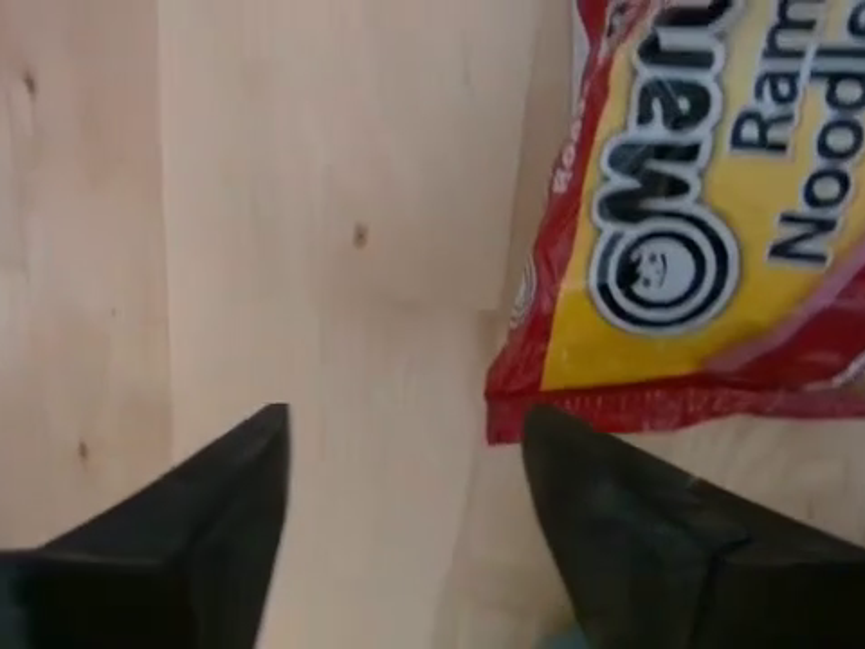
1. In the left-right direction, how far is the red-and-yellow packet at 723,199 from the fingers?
Maybe 1.9 inches right.
